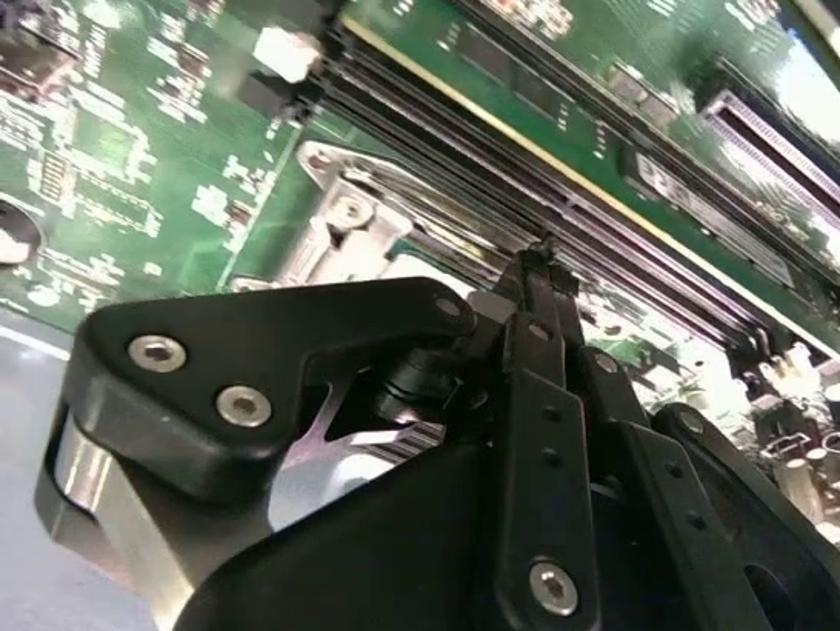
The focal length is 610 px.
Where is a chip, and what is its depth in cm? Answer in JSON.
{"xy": [477, 50], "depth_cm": 10.9}
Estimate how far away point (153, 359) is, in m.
0.072
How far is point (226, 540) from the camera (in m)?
0.069
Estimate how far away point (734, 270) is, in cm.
12.5
